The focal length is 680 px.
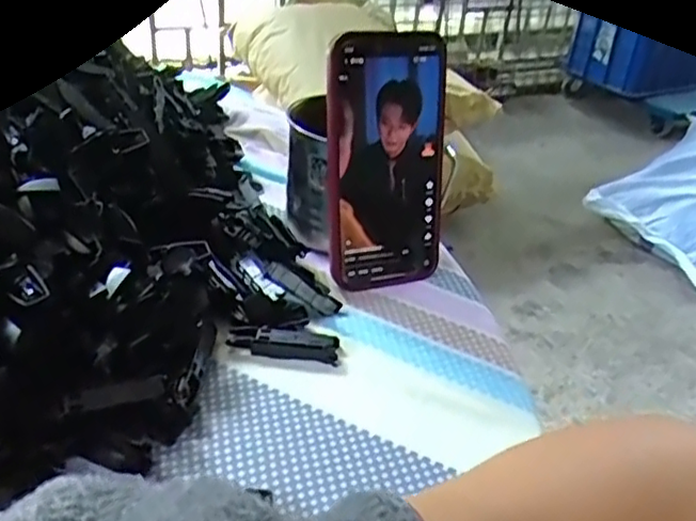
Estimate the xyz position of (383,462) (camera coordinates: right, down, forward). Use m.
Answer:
(0.018, 0.099, 0.334)

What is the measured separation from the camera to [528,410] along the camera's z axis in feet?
1.230

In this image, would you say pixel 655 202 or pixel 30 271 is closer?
pixel 30 271

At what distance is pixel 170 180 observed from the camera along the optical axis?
1.493 ft

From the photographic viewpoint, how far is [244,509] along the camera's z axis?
0.160 metres

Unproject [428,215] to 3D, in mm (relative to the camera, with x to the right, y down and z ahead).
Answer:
(54, -30, 453)

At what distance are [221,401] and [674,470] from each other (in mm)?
216

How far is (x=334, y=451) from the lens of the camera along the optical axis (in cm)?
33.8

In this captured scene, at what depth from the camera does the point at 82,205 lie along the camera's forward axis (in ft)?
1.228

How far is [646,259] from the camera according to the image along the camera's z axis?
2.022 metres

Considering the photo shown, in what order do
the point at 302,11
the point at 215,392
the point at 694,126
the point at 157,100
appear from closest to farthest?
the point at 215,392 < the point at 157,100 < the point at 302,11 < the point at 694,126

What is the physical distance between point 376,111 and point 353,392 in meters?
0.170

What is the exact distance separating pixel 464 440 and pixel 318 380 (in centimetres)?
8.6

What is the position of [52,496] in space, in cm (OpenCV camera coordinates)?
(-6.9, 5.5, 15.9)

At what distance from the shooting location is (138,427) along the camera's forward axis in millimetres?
314

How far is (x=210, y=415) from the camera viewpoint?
35.1 cm

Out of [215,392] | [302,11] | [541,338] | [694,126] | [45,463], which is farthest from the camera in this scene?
[694,126]

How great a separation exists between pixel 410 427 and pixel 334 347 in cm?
6.3

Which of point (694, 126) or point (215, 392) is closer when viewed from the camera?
point (215, 392)

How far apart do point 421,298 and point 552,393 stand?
1.186m

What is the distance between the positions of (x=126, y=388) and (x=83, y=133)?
18.9 cm

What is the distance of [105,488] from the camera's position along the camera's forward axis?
6.39 inches

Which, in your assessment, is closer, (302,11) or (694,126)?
(302,11)
